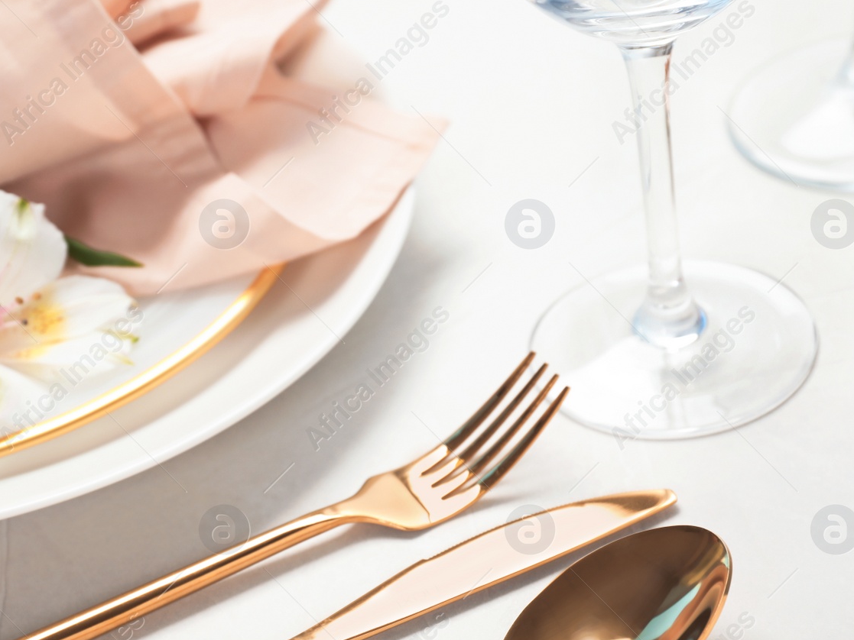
(1) Whats the length of the wine glass base at [690, 373]
A) 4.1 centimetres B) 6.8 centimetres C) 2.5 centimetres D) 11.4 centimetres
Solution: B
(2) Tell me the distance from the camera to the white flower.
A) 25.8 centimetres B) 43.0 centimetres C) 15.4 centimetres
Solution: B
(3) Pick the farther one: the wine glass stem at [659, 202] or the spoon bowl at [607, 632].
A) the spoon bowl B) the wine glass stem
Solution: B
(4) Estimate how far the golden fork at [371, 505] lies from the spoon bowl at [607, 632] in the physical scene.
A) 6.8 centimetres B) 3.6 centimetres
Solution: A
